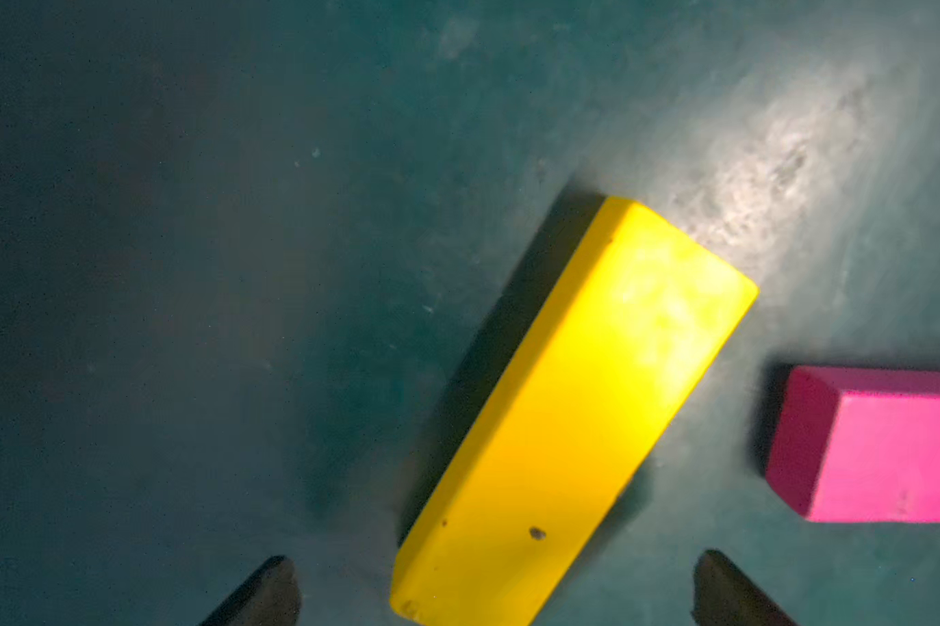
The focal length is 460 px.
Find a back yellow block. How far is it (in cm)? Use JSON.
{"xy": [646, 304], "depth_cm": 7.8}
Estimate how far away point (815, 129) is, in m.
0.090
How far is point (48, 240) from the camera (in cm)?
8.6
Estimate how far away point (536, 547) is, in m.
0.090
